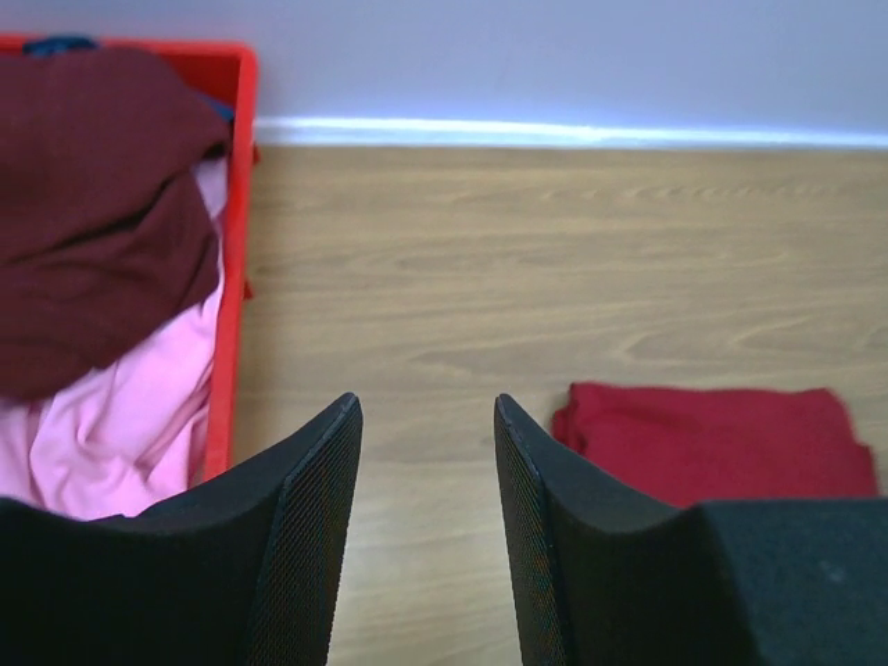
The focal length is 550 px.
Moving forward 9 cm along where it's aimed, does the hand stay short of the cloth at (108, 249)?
Yes.

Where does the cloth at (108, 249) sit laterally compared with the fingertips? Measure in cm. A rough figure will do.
Left: 20 cm.

